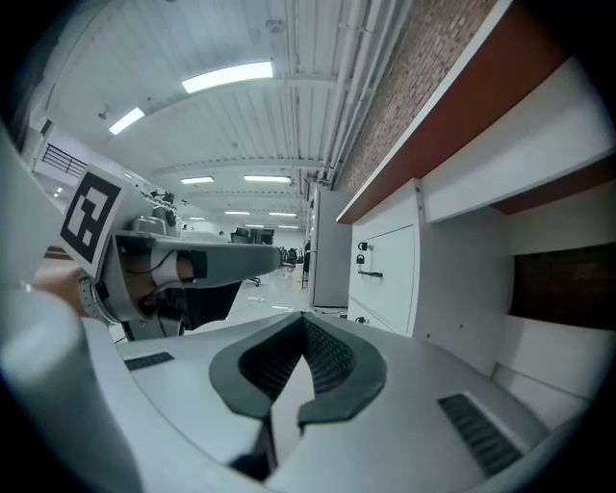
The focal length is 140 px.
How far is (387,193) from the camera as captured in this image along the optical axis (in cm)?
27.0

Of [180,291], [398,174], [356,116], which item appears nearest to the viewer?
[180,291]

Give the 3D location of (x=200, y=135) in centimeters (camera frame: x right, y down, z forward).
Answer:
(-218.4, -224.0, 224.1)

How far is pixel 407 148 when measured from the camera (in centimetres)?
14.6

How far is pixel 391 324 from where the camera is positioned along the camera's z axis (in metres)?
0.228

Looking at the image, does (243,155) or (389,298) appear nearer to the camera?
(389,298)

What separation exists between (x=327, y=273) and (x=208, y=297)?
1.684 metres

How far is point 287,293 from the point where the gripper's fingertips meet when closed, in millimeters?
2432

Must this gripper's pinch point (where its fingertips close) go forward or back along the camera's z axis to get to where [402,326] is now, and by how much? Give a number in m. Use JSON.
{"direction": "forward", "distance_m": 0.088}

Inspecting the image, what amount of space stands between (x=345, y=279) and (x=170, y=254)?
5.947 feet

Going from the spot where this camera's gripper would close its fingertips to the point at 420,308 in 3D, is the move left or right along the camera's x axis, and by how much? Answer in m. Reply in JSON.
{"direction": "right", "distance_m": 0.180}

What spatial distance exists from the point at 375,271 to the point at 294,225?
4841mm

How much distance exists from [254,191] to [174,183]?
288.8 cm

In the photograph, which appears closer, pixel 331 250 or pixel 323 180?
pixel 331 250

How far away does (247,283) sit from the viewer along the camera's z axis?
113.06 inches

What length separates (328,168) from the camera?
2.939m

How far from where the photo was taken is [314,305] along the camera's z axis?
1.692 m

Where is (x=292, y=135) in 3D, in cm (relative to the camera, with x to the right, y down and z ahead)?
(-25.2, -207.9, 245.5)

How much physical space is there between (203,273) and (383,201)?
351 millimetres

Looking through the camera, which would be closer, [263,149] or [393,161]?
[393,161]

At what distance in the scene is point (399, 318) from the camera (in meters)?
0.206

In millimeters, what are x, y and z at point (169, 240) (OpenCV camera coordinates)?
(-97, -1, 82)

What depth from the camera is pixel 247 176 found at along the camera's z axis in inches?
133.04

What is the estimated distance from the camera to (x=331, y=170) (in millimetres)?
2920

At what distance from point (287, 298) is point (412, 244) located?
2.057 meters

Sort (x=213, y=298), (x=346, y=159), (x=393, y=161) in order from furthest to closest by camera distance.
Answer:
(x=346, y=159) → (x=393, y=161) → (x=213, y=298)

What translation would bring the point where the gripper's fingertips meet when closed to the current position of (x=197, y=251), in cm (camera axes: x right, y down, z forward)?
(-6.8, -4.6, -1.8)
